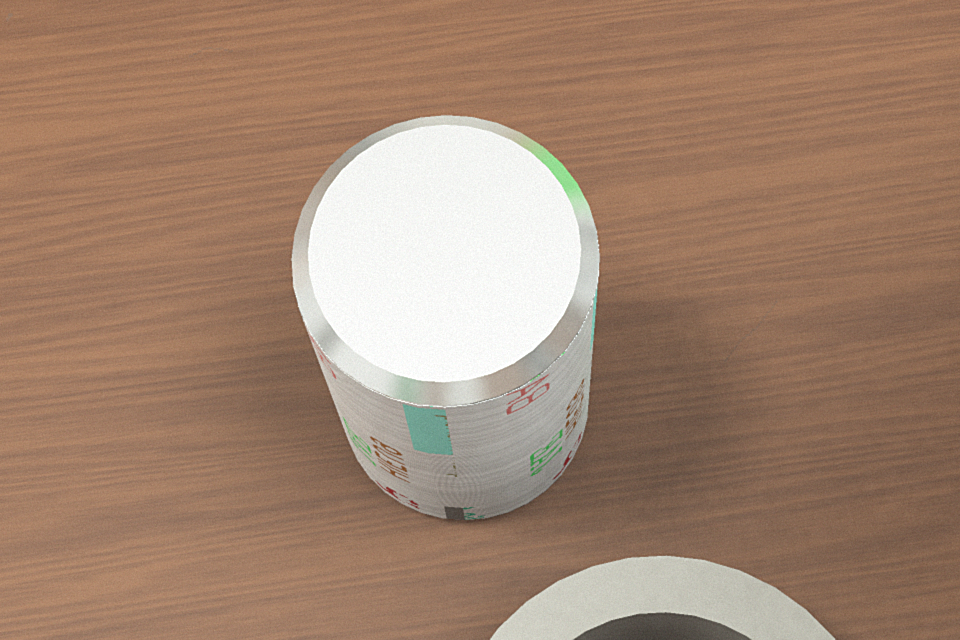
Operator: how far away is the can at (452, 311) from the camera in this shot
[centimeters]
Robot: about 42.0 centimeters
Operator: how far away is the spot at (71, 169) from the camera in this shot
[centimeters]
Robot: about 56.5 centimeters
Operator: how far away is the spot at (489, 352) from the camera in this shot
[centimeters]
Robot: about 41.7 centimeters
